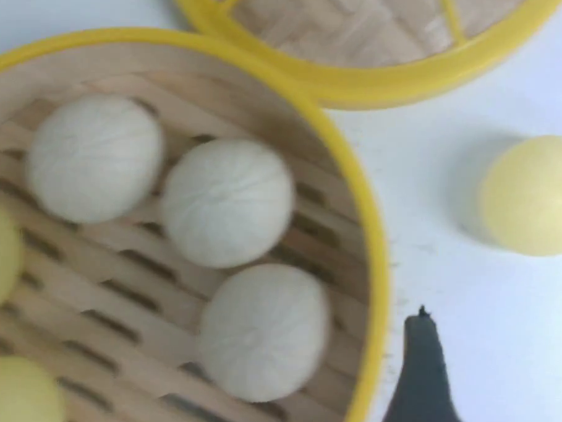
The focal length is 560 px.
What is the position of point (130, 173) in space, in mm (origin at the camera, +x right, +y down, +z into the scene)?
(-58, -14, 225)

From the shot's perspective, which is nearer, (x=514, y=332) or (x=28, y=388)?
(x=28, y=388)

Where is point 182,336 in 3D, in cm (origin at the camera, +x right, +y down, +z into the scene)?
(-4.2, 5.3, 24.1)

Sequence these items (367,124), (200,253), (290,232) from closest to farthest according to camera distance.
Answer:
(200,253) → (290,232) → (367,124)

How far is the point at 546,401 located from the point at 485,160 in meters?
0.112

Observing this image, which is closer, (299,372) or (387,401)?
(299,372)

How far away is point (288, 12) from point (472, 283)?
0.150 metres

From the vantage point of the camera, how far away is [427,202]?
259 mm

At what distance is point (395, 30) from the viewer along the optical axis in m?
0.249

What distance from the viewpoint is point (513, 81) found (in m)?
0.260

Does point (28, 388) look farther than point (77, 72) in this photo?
No

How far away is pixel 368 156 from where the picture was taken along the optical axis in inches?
10.48

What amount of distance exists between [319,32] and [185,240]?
115 millimetres

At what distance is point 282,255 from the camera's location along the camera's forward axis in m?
0.239

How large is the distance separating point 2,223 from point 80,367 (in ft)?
0.223

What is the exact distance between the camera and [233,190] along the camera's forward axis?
0.210m

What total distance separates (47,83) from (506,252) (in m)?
0.216

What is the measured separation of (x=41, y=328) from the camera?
9.86 inches

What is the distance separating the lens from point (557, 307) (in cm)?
24.5

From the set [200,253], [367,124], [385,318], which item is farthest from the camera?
[367,124]

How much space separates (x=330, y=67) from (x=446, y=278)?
0.111 meters

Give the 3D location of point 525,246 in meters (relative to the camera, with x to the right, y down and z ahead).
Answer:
(0.100, 0.014, 0.222)

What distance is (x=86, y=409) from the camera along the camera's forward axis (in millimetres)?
244
